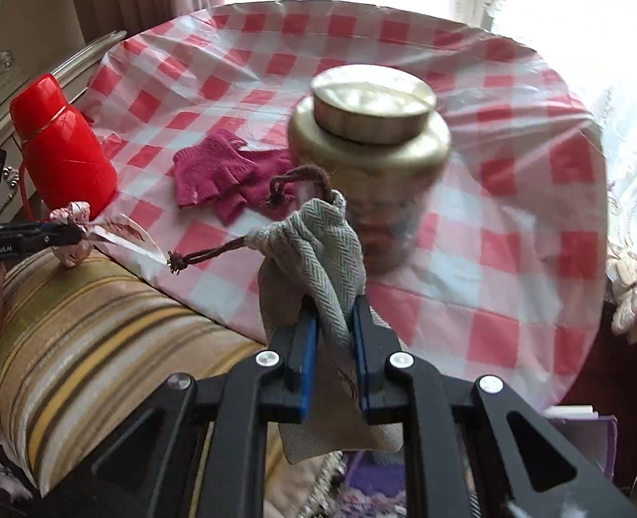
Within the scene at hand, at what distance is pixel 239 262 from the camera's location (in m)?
0.309

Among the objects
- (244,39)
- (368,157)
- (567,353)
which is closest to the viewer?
(368,157)

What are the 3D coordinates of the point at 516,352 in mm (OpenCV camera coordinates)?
(193, 100, 234)

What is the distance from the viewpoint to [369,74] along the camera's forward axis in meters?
0.197

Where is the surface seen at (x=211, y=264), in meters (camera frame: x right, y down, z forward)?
(-0.118, 0.008, 0.309)

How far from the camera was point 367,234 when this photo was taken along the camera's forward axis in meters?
0.254

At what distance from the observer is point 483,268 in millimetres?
287

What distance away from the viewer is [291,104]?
1.574 feet

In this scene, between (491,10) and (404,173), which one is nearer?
(404,173)

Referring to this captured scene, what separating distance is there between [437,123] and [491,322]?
0.198 metres

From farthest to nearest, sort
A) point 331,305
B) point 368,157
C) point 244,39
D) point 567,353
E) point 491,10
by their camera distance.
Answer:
point 244,39
point 491,10
point 567,353
point 368,157
point 331,305

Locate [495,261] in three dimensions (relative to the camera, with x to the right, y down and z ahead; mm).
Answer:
(200, 7, 290)

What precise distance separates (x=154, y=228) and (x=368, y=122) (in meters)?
0.301

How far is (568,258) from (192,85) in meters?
0.705

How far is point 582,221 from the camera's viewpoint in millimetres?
219

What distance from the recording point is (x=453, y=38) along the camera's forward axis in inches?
16.04

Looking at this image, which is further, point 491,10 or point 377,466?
point 491,10

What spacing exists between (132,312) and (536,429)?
28.7cm

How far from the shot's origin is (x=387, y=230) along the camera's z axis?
0.820ft

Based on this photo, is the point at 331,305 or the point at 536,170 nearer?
the point at 331,305

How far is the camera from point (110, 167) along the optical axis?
36.9 cm

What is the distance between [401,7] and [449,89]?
24.5cm

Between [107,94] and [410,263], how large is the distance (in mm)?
625
